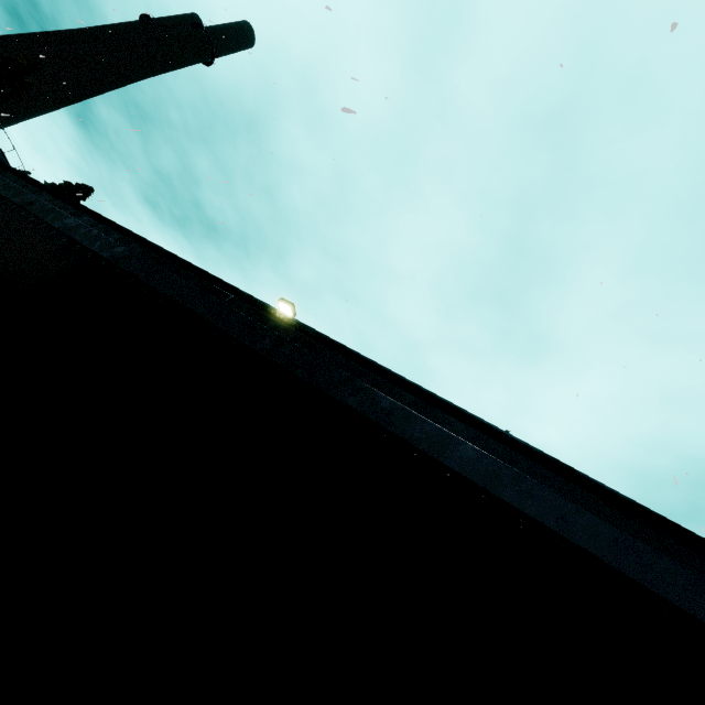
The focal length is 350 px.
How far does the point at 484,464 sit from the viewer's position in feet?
3.38

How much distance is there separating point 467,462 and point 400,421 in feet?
0.75

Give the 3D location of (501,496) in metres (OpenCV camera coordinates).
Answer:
(0.41, 0.40, 0.97)

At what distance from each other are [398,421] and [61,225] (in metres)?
2.00

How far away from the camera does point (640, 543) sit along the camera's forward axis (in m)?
0.90

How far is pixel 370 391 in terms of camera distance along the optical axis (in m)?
1.19

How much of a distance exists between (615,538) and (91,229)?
2.46 metres

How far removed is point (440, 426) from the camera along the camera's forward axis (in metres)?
1.10

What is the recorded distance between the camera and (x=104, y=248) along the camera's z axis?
5.57 feet

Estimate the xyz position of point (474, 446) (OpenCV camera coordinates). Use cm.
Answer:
(37, 28, 106)

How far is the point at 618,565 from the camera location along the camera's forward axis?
87 centimetres

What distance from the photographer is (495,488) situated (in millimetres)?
986

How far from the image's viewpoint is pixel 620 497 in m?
0.97

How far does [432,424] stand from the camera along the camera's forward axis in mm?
1109

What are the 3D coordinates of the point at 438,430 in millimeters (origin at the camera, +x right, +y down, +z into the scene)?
(269, 242, 1098)
